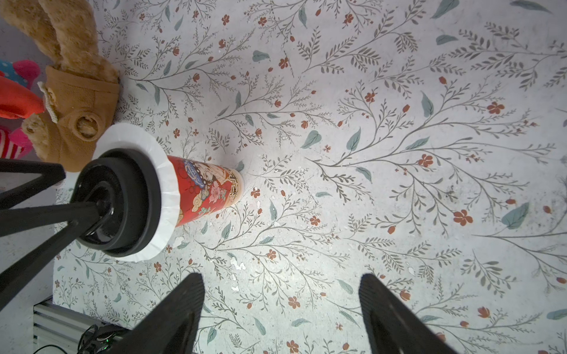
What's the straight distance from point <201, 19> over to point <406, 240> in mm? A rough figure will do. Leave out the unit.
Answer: 493
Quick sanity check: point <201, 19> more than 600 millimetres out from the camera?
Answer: No.
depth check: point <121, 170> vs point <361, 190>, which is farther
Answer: point <361, 190>
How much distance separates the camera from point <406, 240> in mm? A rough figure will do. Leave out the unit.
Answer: 265
